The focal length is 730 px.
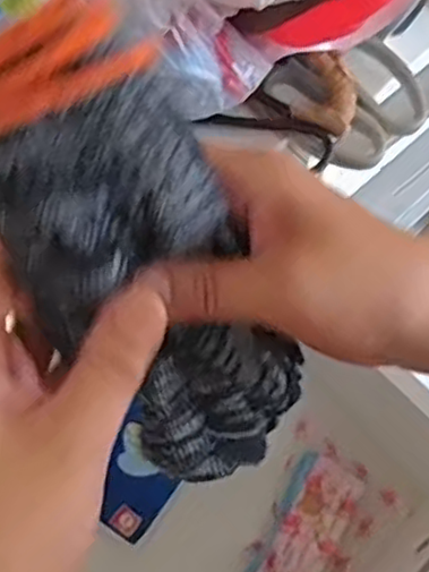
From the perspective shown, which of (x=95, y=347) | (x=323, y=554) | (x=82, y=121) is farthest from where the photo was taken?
(x=323, y=554)

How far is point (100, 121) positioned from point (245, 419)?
0.431ft

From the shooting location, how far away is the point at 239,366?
10.51 inches

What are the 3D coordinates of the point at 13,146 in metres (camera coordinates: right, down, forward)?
(-0.055, -0.038, 0.192)

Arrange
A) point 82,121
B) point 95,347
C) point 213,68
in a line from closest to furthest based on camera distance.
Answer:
point 82,121, point 95,347, point 213,68

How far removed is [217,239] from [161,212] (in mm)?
40

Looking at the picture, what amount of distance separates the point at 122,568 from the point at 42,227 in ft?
1.354

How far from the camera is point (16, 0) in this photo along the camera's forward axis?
1.083 feet

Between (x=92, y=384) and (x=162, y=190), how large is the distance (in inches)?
2.46

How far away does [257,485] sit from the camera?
61.0 cm

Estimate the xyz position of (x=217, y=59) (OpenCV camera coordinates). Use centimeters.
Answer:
(0.2, -12.1, 38.1)

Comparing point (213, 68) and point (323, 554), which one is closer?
point (213, 68)

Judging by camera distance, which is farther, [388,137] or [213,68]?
[388,137]

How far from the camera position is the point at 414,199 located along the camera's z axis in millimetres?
1041

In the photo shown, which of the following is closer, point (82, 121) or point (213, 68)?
point (82, 121)

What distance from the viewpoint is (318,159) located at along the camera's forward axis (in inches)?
17.81

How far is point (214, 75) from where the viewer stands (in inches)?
14.86

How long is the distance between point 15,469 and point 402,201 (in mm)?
900

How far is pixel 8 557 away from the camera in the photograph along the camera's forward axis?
0.693ft

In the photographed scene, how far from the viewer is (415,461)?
56.6cm

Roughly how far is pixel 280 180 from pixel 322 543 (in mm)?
334

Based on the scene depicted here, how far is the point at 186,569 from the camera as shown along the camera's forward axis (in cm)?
57.8

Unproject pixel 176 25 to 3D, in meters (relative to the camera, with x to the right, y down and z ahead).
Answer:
(-0.018, -0.127, 0.344)
